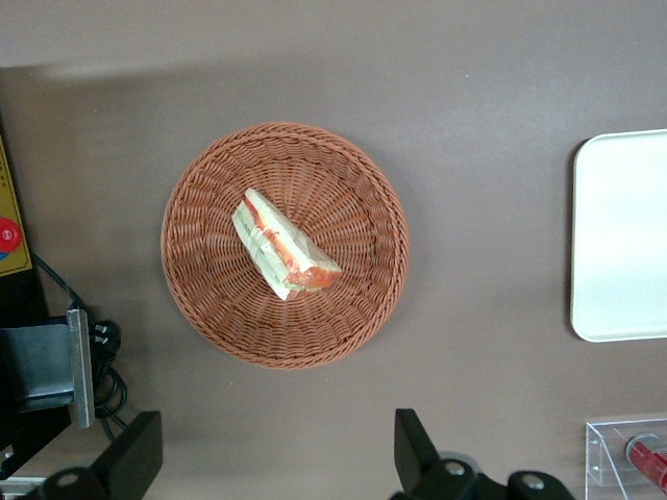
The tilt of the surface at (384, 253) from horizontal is 61°.
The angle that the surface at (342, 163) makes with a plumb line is 28°.
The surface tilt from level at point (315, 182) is 6°.
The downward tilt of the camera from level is 81°.
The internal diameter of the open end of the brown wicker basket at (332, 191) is 274 millimetres.
